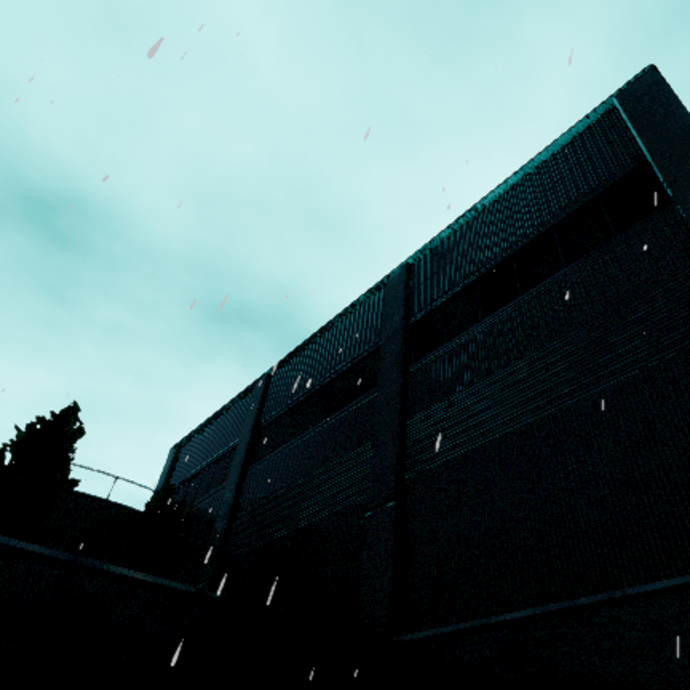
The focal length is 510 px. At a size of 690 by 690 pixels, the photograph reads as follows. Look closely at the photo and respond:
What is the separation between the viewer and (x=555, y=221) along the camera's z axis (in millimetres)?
10932

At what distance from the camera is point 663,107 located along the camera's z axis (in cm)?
944

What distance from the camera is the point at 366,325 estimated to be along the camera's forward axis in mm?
16139

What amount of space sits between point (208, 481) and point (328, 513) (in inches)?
377

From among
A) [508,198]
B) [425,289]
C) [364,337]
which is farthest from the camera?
[364,337]

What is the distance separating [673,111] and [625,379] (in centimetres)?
571

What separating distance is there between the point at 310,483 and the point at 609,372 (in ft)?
28.8

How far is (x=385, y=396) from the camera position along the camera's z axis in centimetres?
1288

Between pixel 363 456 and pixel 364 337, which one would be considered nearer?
pixel 363 456

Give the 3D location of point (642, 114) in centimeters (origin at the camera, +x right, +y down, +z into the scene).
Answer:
(624, -483, 985)

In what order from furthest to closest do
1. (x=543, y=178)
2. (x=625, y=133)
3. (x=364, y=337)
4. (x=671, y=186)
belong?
(x=364, y=337) > (x=543, y=178) > (x=625, y=133) > (x=671, y=186)

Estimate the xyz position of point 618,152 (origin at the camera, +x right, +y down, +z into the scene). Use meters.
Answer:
(5.90, -4.14, 10.24)

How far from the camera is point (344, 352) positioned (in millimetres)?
16516

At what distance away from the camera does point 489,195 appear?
13.3m

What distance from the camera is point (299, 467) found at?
15281 mm

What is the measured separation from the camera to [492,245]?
41.0 ft

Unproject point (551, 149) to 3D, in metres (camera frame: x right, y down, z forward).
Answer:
(5.19, -4.90, 12.08)

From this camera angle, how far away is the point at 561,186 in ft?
37.2

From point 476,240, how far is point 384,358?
4034mm

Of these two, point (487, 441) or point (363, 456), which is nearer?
point (487, 441)

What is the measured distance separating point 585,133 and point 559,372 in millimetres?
6457

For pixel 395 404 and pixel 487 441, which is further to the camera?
pixel 395 404

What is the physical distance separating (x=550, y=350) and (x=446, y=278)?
4.74m
